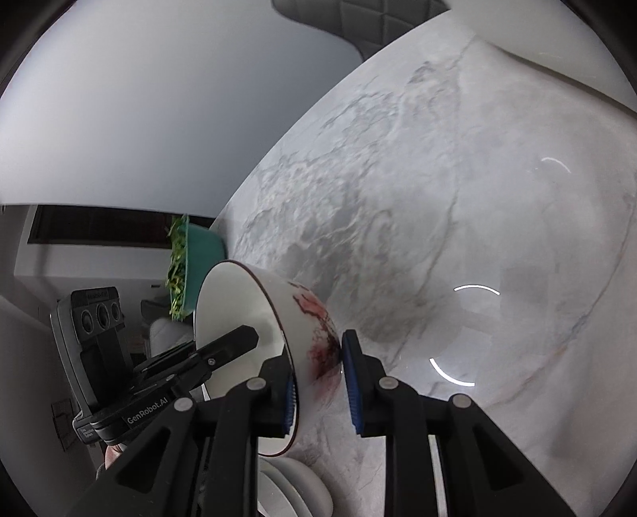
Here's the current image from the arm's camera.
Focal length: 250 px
Prompt: does the camera sit more than 200 centimeters from the surface at (165, 206)
(1) Yes
(2) No
Response: (2)

Prompt: What's the distance from my viewpoint to the surface at (196, 162)?
(1) 79.2 centimeters
(2) 56.3 centimeters
Response: (1)

Prompt: the surface at (390, 209) or the surface at (180, 120) nearer to camera
(1) the surface at (390, 209)
(2) the surface at (180, 120)
Response: (1)

